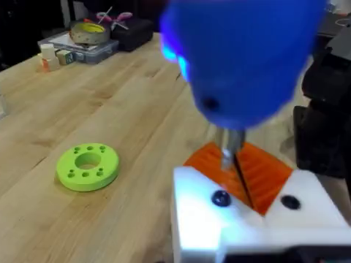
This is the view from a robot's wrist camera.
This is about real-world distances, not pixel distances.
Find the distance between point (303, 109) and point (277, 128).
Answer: 3.3 inches
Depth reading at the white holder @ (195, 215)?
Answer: The camera is 4.4 inches from the white holder @ (195, 215).
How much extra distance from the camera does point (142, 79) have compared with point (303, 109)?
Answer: 4.3 inches farther.
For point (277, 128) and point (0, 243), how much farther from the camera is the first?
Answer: Estimated 9.0 inches.
